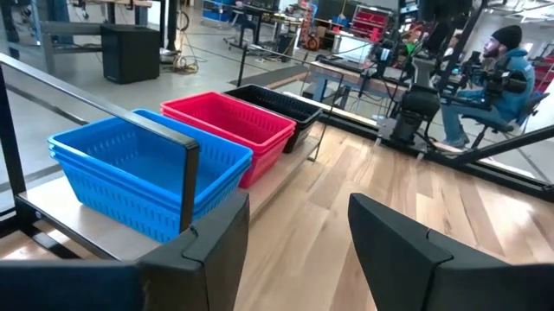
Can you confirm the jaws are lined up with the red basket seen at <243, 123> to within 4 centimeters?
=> no
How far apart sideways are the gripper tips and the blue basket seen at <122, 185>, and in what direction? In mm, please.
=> 139 millimeters to the left
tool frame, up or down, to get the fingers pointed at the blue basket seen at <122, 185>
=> down
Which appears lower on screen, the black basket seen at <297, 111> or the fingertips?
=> the fingertips
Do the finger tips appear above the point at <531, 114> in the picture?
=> no
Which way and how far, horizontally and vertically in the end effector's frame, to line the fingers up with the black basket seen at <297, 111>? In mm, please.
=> 23 millimeters to the right; 43 millimeters down
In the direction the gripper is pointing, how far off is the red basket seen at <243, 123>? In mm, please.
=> about 318 millimeters
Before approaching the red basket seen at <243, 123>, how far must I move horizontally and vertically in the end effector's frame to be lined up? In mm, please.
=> 64 millimeters to the left; 40 millimeters down
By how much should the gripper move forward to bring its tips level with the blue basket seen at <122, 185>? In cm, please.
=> about 11.1 centimeters
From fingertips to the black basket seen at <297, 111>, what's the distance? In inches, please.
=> about 17.4 inches
